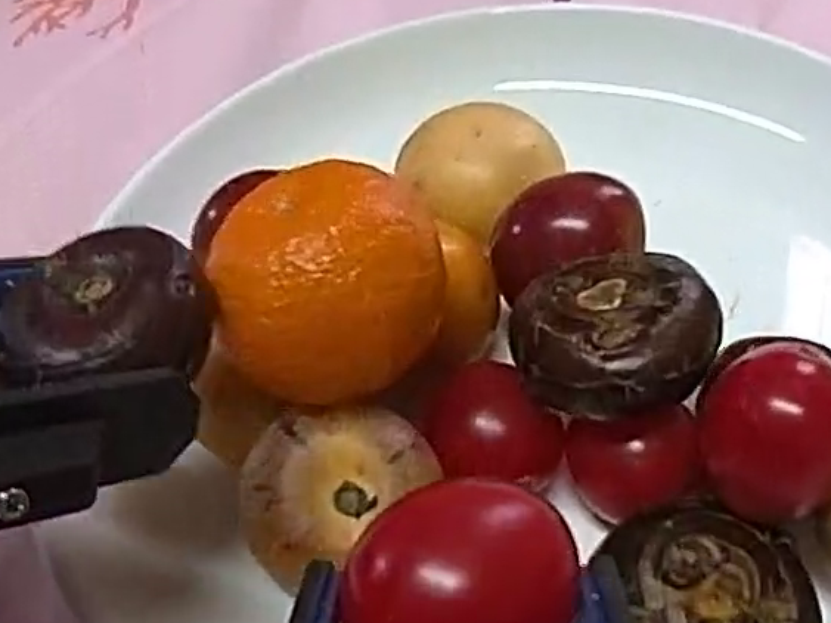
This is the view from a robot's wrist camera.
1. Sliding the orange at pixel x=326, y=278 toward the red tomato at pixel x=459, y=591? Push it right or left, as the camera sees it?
Right.
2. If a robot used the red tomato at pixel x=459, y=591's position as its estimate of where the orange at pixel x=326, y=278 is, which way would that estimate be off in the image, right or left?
Right.
